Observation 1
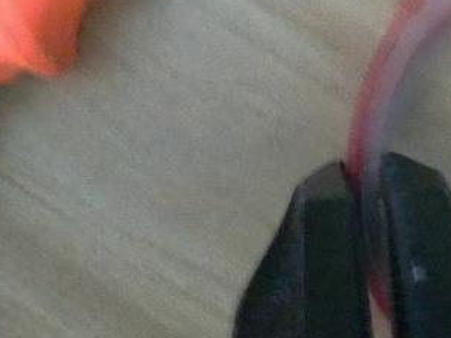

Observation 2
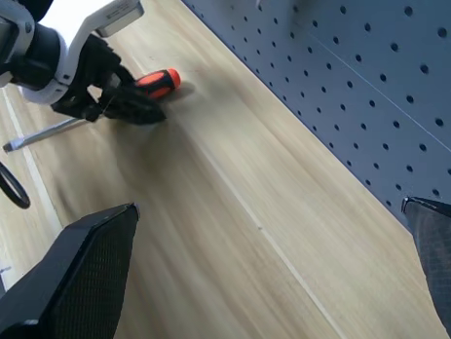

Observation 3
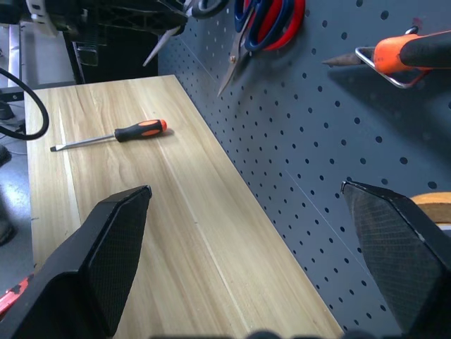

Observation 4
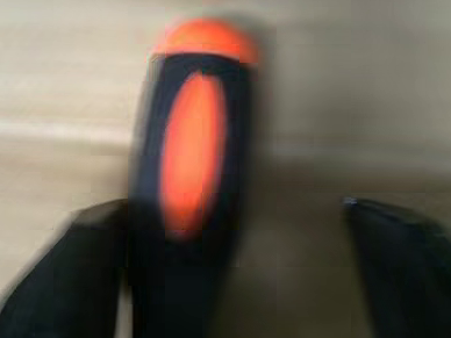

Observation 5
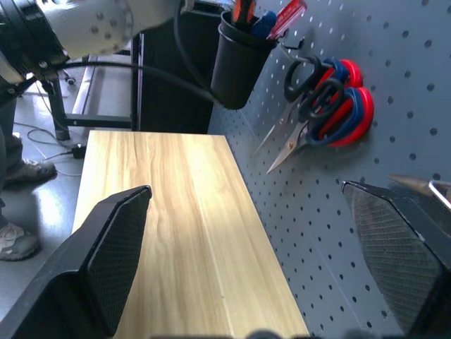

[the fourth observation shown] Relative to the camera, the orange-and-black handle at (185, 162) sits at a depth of 10 cm.
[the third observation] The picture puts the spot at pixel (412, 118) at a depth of 19 cm.
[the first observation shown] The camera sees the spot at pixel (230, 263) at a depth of 12 cm.
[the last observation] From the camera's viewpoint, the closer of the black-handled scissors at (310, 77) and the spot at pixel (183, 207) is the black-handled scissors at (310, 77).
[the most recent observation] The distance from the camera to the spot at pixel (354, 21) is 28 cm.
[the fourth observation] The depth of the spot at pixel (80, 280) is 7 cm.
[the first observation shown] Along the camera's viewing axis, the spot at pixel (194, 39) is 11 cm out.
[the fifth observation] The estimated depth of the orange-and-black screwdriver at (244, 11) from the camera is 32 cm.
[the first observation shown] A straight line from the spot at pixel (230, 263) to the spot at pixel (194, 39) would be 4 cm long.
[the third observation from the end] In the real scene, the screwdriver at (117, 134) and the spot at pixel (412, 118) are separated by 39 cm, point to point.
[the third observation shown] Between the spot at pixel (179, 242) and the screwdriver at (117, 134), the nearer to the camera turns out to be the spot at pixel (179, 242).
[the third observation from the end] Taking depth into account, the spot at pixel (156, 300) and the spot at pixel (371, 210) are 27 cm apart.
